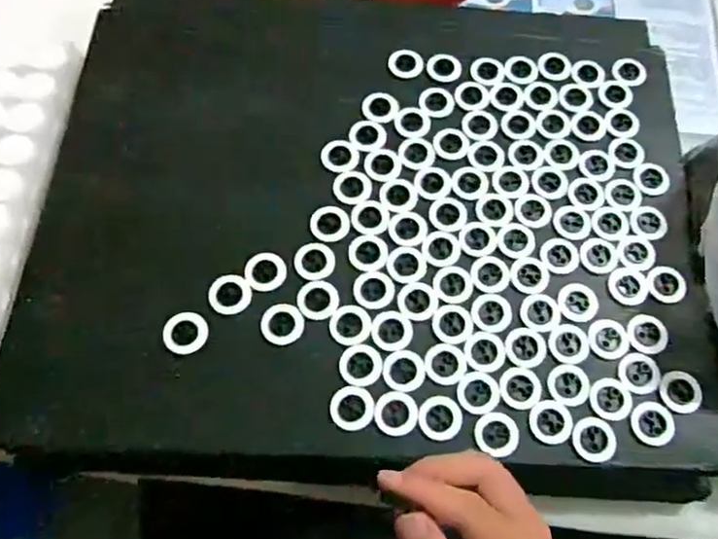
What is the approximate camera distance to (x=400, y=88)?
0.516m

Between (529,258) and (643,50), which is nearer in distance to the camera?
(529,258)

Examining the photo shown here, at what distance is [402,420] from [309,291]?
0.110 meters

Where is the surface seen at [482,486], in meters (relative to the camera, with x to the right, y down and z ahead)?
(0.067, 0.117, 0.331)

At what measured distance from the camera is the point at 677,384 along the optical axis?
1.380 ft

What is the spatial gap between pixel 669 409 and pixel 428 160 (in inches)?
9.85

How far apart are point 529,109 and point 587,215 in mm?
104

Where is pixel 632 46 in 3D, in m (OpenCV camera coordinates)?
(0.246, -0.200, 0.546)

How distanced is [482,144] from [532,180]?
0.049 meters

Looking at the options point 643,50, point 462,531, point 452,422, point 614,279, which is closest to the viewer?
point 462,531

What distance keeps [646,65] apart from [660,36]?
0.120 meters

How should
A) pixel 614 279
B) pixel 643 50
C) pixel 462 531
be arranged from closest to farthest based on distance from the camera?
pixel 462 531 < pixel 614 279 < pixel 643 50

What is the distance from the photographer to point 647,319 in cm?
43.6

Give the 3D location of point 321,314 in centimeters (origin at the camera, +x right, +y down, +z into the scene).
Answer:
(-2.6, 3.2, 43.2)

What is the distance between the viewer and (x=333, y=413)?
0.408 m

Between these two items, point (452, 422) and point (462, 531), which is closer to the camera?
point (462, 531)

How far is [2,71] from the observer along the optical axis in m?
0.518

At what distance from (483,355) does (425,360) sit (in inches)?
1.61

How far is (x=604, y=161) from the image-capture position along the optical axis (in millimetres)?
490

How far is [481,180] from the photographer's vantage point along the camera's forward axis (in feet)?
1.569

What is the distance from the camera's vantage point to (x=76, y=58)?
1.707 feet

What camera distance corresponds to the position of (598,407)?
1.358ft

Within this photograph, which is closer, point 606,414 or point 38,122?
point 606,414
